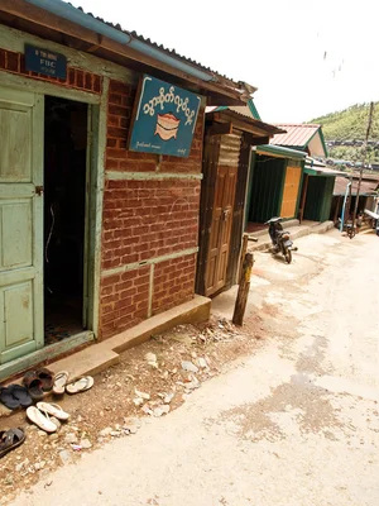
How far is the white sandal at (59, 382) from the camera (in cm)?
336.7
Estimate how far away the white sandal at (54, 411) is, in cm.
307.0
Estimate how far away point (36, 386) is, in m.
3.254
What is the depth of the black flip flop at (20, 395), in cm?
307.8
